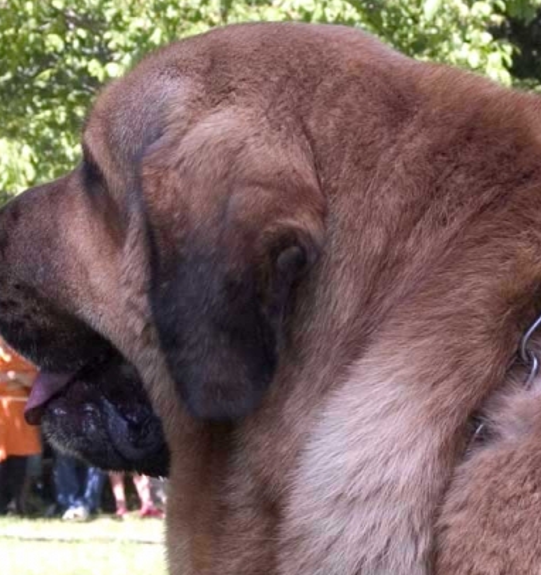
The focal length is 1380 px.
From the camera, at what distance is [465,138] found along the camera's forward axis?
82.8 inches

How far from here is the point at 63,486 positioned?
16.3 meters

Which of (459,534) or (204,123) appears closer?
(459,534)

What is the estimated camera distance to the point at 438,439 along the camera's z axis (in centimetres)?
188

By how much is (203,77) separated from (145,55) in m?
0.25

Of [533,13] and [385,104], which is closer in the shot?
[385,104]

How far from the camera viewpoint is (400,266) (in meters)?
2.04

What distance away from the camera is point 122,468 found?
257 cm

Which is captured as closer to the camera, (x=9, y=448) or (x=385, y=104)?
(x=385, y=104)

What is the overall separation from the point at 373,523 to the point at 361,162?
1.82ft

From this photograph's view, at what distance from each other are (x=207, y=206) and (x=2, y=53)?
11.7m

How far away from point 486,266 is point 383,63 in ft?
1.56

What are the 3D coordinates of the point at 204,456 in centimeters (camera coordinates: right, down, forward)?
(-11, 27, 221)

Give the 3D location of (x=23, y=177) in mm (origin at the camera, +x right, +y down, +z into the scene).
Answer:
(-2305, -1023, 12990)

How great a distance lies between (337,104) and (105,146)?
438 millimetres

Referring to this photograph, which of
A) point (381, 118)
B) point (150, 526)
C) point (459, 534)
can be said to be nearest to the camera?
point (459, 534)

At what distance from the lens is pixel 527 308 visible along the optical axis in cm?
194

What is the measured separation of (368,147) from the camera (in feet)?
6.92

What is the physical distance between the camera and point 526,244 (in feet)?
6.44

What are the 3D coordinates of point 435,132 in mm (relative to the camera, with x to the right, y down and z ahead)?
(252, -236, 2117)

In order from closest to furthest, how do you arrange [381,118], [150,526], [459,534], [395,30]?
[459,534], [381,118], [395,30], [150,526]

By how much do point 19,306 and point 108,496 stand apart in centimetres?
1539

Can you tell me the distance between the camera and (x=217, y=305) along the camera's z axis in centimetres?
200
